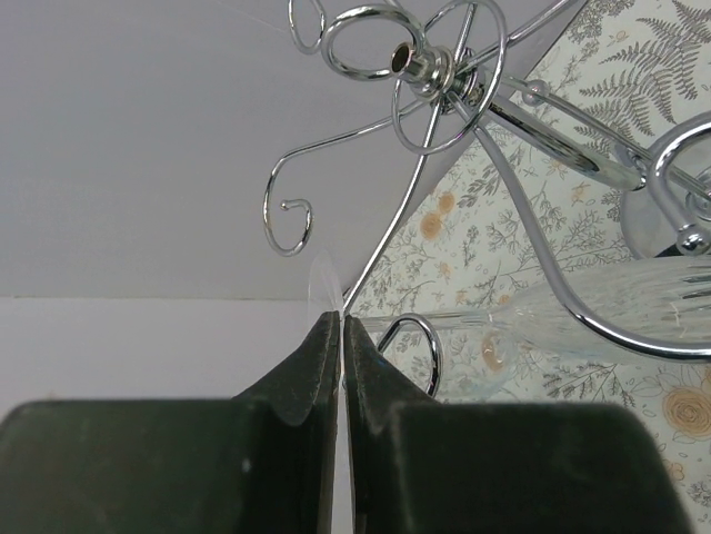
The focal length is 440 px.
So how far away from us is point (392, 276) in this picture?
It's 0.678 m away.
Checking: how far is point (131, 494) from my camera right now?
Maybe 0.030 m.
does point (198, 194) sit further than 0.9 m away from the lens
no
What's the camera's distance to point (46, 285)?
Depth: 0.543 m.
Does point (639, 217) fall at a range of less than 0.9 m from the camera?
yes
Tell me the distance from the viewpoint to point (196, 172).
About 0.487 m from the camera.
